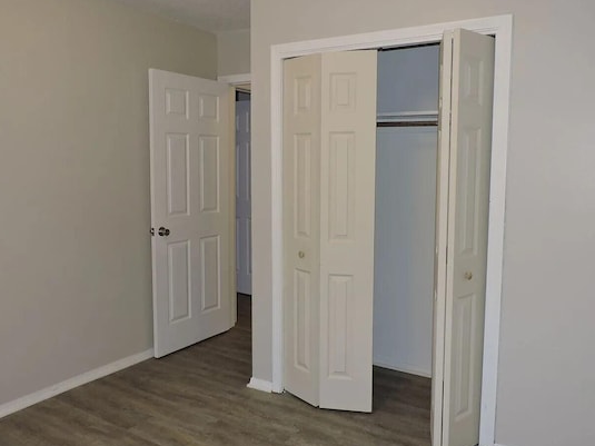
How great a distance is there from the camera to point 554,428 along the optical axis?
98.3 inches

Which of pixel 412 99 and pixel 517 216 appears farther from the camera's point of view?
pixel 412 99

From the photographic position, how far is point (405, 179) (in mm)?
3530

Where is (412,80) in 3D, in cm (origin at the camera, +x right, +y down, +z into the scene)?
(76, -95, 348)

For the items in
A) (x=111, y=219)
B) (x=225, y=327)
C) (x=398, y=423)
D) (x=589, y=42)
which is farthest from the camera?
(x=225, y=327)

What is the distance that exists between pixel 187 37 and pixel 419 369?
2998 mm

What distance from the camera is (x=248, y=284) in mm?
5737

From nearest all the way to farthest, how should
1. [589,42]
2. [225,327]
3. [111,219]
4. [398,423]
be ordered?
1. [589,42]
2. [398,423]
3. [111,219]
4. [225,327]

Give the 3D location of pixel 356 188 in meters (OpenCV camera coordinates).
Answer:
(0.33, -0.19, 2.92)

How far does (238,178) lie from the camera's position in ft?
18.7

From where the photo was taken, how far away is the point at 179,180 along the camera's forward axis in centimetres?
392

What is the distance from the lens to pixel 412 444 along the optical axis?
9.00 feet

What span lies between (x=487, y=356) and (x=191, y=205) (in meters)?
2.39

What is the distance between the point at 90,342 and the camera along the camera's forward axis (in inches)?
140

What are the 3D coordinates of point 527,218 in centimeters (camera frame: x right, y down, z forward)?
(109, -2, 248)

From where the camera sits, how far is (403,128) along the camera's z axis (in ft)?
11.4

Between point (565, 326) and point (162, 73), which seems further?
point (162, 73)

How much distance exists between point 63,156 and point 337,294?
1866 millimetres

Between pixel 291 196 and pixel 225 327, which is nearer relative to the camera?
pixel 291 196

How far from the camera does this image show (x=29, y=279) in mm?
3141

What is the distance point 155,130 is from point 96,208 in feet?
2.19

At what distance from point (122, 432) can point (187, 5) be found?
2660 millimetres

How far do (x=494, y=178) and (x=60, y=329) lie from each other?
2701 mm
